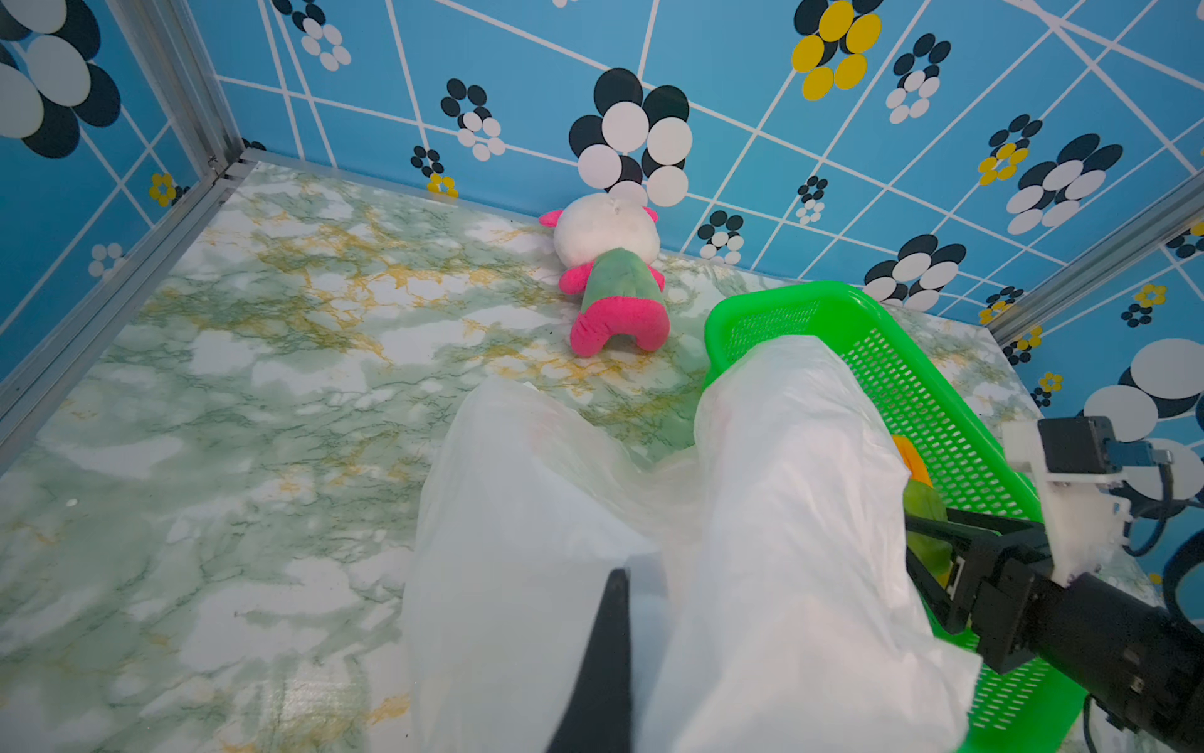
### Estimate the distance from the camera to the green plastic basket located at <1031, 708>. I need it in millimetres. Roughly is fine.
approximately 281mm

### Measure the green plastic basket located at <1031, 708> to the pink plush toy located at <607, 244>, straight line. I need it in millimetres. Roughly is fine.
approximately 472mm

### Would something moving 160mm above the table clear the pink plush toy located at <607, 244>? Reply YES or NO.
YES

